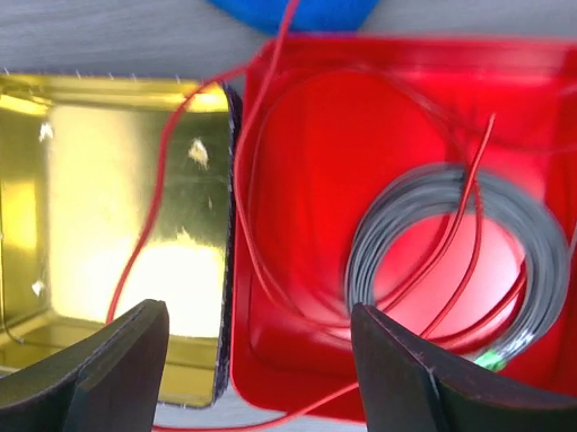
From which side should air be blown at the gold tin near column 45, row 157 to move it toward the photo's middle, left or right?
Left.

Swinging the camera right or left: which one points it more away from the gold tin near column 45, row 157?
Right.

If the robot was trying to centre the grey coil near column 429, row 191, did its aim overshoot to the right?
No.

Is 'go left' good advice for getting the gripper to the grey coil near column 429, row 191, judging by the camera view?
No.

